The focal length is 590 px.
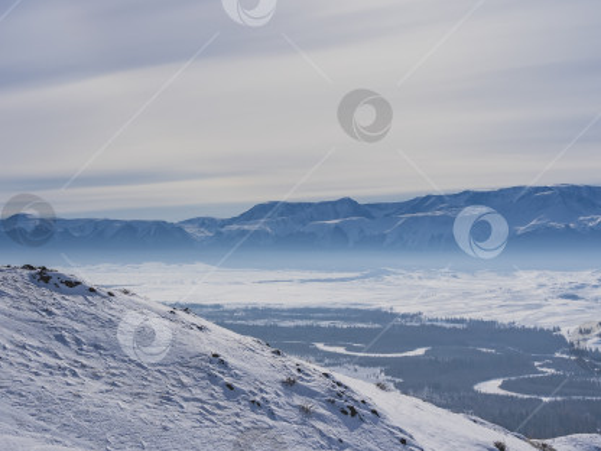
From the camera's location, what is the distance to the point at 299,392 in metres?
27.4

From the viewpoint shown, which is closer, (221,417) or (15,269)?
(221,417)

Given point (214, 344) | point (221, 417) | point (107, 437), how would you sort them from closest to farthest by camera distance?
point (107, 437), point (221, 417), point (214, 344)

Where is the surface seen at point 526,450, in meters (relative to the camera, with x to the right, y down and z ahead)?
(11.91, 12.07, 33.07)

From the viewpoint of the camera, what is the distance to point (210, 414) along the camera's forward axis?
22.7 m

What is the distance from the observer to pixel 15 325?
24932mm

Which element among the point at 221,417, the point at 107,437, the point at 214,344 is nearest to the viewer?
the point at 107,437

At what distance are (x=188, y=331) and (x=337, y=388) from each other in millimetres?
8006

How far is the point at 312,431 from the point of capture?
79.0 ft

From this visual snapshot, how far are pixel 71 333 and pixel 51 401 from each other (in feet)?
19.9

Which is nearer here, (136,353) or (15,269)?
(136,353)

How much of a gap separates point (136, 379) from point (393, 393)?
18.7 meters

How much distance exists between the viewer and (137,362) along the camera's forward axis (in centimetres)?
2519

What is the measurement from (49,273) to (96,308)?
4.53 m

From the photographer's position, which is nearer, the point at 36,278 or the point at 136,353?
the point at 136,353

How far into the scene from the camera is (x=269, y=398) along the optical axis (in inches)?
1006

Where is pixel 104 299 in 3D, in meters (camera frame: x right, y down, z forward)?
(-10.43, 3.98, 30.43)

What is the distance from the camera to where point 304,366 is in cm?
3143

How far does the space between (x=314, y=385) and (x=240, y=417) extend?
6.19m

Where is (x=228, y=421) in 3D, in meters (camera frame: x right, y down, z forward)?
(-2.80, 7.59, 22.53)

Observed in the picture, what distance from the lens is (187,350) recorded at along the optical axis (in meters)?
27.4

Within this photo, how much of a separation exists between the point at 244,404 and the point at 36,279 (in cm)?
1420

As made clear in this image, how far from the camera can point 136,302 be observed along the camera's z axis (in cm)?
3196
